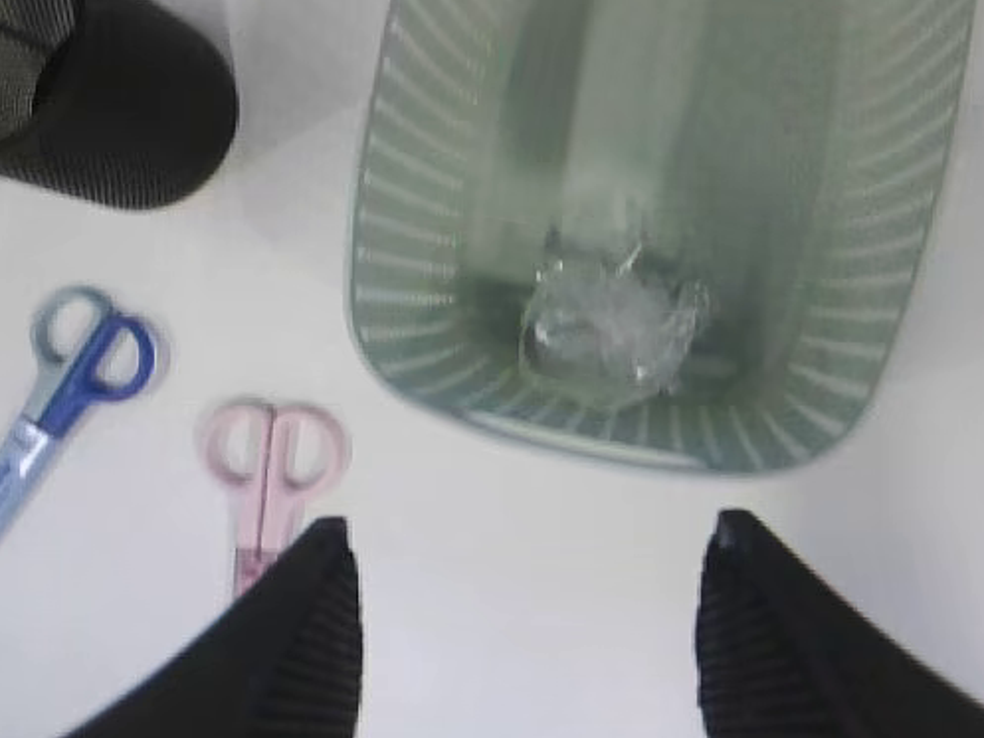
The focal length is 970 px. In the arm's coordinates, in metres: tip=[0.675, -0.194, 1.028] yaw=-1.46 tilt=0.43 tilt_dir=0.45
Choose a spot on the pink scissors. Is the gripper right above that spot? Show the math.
Pink scissors: pixel (268, 493)
Where the gripper would land: (604, 397)
Gap right in the picture ~ -0.127 m
Gap up in the picture ~ -0.040 m
Picture right, in the arm's axes = (cos(yaw), sin(yaw)) = (cos(-1.46), sin(-1.46)) = (0.111, -0.994)
Picture up, in the arm's axes = (-sin(yaw), cos(yaw)) = (0.994, 0.111)
Move = gap right * picture right + gap up * picture up = -0.127 * (0.111, -0.994) + (-0.040) * (0.994, 0.111) = (-0.054, 0.122) m
Goal = tip + move = (0.675, -0.194) + (-0.054, 0.122) = (0.621, -0.072) m
Distance to move = sqrt((-0.054)**2 + 0.122**2) = 0.133 m
Lined up (within 0.02 m)? 0.133 >= 0.02, so no
